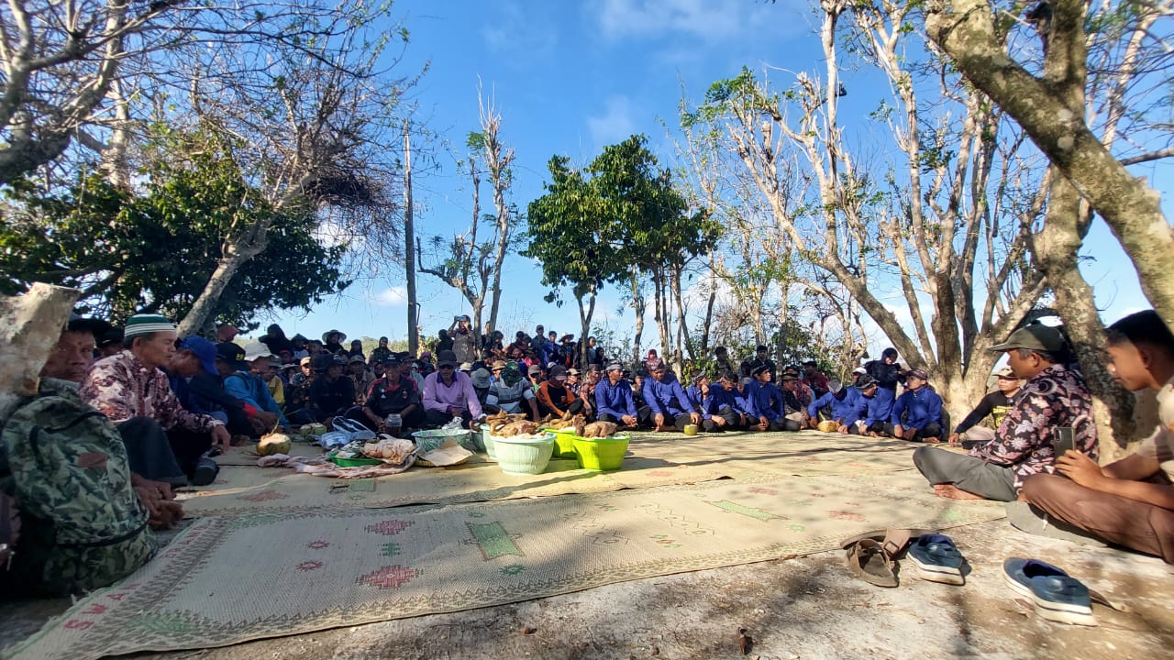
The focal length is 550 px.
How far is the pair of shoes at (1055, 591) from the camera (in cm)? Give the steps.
Edges: (1003, 562), (1096, 622)
True span ≈ 37.8 cm
Span in pixels = √((1096 − 1003)² + (622 − 562)²) = 111 px
Depth = focal length × true span ÷ span in pixels = 550 × 37.8 ÷ 111 = 187.3 cm
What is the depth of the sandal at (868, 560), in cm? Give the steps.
Edges: (858, 540), (889, 588)
True span ≈ 23.4 cm
Span in pixels = √((889 − 858)² + (588 − 540)²) = 57 px
Depth = focal length × true span ÷ span in pixels = 550 × 23.4 ÷ 57 = 225.8 cm
